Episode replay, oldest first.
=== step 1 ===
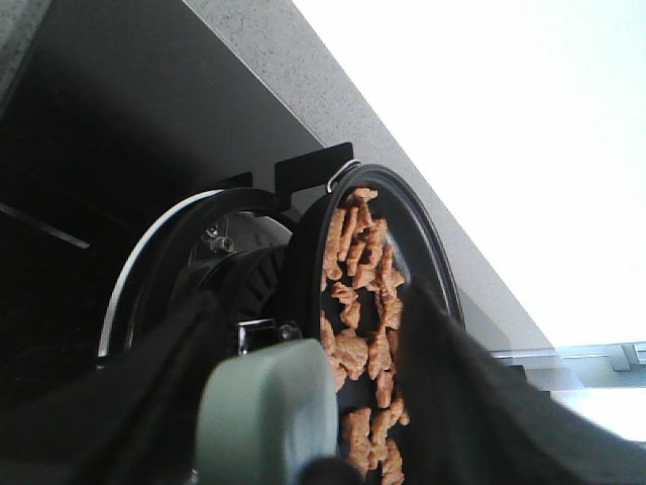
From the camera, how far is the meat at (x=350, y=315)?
224 mm.
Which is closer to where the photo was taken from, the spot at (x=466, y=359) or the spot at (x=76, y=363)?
The spot at (x=466, y=359).
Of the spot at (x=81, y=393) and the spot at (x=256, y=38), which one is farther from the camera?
The spot at (x=256, y=38).
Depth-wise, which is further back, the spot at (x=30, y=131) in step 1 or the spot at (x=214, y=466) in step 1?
The spot at (x=30, y=131) in step 1.
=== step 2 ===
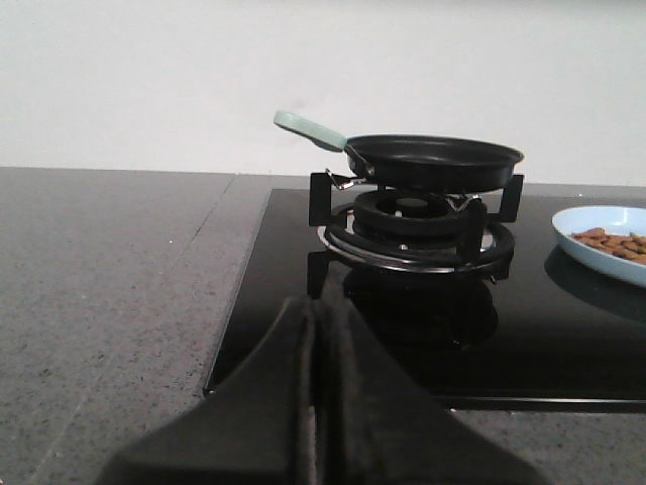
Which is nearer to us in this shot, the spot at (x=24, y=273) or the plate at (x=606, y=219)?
The spot at (x=24, y=273).
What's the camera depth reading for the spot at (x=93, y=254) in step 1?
198 mm.
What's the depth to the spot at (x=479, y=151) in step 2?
498 mm.
